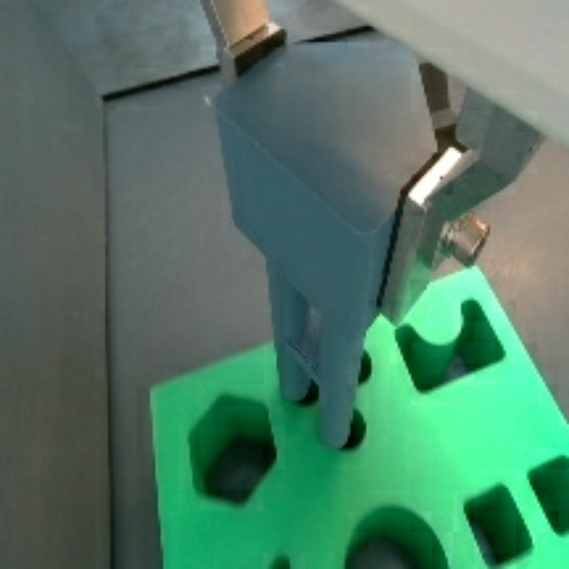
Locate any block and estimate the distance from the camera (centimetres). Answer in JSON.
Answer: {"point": [206, 399], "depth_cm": 25.4}
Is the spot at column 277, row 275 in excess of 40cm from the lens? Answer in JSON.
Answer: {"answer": false}
